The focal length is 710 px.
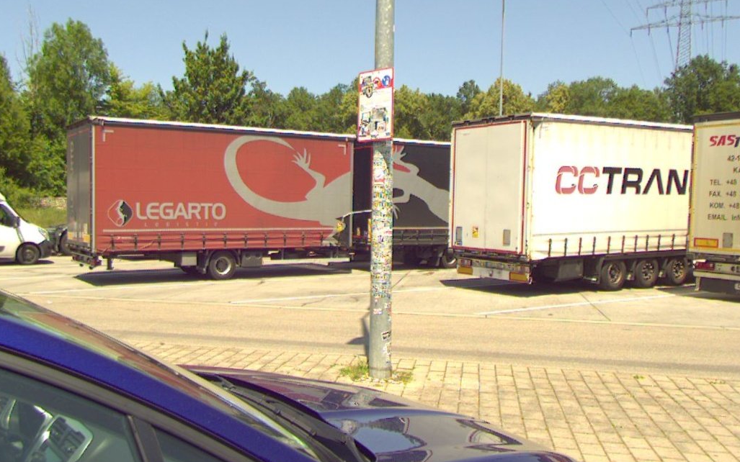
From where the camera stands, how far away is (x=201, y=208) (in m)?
18.5

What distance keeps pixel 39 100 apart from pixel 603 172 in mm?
33881

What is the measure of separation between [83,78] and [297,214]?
25.2 meters

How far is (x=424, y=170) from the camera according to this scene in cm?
2297

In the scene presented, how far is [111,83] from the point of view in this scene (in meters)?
40.3

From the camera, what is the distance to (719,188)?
16732 mm

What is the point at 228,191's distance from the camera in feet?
61.9

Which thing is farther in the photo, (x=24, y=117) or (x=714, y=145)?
(x=24, y=117)

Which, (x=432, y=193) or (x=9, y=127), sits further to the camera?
(x=9, y=127)

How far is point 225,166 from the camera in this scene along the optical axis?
61.7 ft

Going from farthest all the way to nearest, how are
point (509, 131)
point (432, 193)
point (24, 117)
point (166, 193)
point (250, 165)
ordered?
point (24, 117) → point (432, 193) → point (250, 165) → point (166, 193) → point (509, 131)

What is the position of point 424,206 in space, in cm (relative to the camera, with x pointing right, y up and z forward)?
(163, 74, 2288)

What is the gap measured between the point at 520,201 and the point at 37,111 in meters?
36.7

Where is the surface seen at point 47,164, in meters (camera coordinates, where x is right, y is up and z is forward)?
(-18.37, 3.64, 38.60)

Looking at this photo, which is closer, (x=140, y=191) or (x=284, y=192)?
(x=140, y=191)

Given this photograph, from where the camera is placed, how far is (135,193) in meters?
17.3

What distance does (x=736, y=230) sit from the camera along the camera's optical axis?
1644cm

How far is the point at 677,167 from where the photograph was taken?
64.4ft

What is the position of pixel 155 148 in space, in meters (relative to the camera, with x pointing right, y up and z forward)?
(-5.48, 2.01, 17.55)

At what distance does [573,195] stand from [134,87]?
32191mm

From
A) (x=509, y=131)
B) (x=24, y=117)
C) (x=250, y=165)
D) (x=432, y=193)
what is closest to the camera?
(x=509, y=131)

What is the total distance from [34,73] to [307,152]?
86.6 ft

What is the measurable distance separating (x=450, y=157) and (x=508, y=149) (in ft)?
6.05
